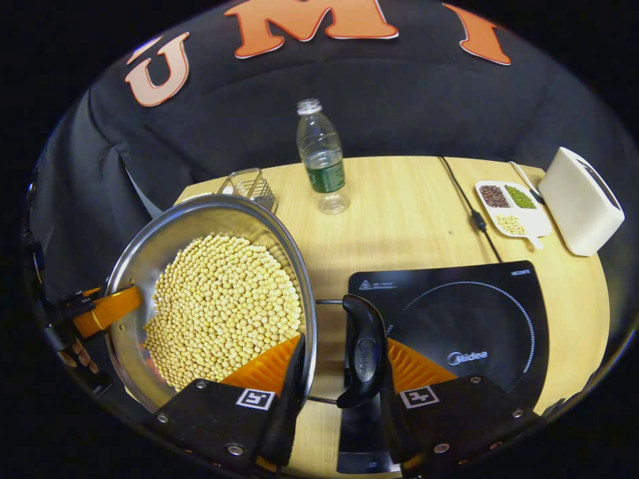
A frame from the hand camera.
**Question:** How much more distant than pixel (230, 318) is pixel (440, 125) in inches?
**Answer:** 8.6in

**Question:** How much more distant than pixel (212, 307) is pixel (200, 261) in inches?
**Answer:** 1.2in

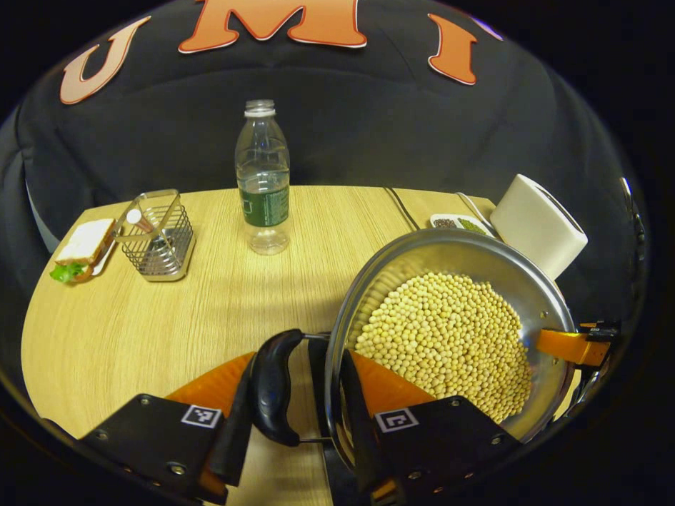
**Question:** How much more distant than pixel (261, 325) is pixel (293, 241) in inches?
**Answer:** 4.4in

